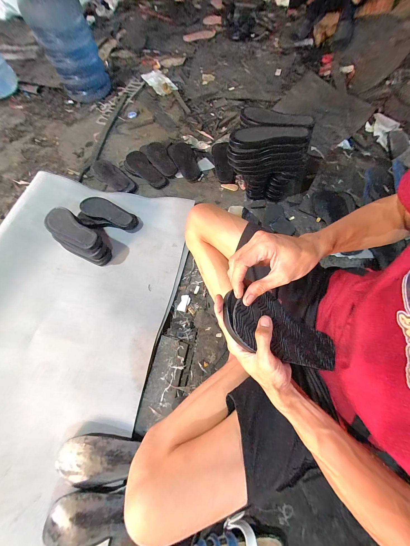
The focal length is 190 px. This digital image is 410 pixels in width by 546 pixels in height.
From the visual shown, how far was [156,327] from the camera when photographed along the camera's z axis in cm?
58.0

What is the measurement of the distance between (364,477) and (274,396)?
0.134 m

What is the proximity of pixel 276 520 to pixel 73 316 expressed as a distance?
731 mm

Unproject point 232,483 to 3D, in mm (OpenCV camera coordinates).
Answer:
(41, 314, 287)

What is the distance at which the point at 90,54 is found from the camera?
1.061 m

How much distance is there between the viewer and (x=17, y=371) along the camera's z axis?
0.562 m

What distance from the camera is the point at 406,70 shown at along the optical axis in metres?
0.943

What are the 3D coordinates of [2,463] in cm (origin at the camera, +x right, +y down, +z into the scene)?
(-51.6, 48.5, 49.0)

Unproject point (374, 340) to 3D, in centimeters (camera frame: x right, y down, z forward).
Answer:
(24.1, 9.6, 27.4)

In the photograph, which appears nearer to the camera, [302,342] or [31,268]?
[302,342]

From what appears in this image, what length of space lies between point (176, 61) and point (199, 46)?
0.683 feet

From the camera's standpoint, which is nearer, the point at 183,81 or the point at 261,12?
the point at 183,81

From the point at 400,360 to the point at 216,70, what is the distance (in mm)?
1665

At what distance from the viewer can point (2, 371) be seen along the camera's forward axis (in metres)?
0.566

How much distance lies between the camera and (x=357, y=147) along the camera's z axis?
835mm

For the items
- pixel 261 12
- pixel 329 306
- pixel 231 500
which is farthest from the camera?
pixel 261 12

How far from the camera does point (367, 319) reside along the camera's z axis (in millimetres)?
286

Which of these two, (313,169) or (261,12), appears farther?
(261,12)

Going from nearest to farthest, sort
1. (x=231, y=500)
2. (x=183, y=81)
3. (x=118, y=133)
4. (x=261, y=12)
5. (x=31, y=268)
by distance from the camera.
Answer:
(x=231, y=500)
(x=31, y=268)
(x=118, y=133)
(x=183, y=81)
(x=261, y=12)

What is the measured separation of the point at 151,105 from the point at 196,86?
29.0 cm

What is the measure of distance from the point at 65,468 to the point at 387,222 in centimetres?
85.6

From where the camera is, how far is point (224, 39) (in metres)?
1.360

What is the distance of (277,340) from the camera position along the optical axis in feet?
1.022
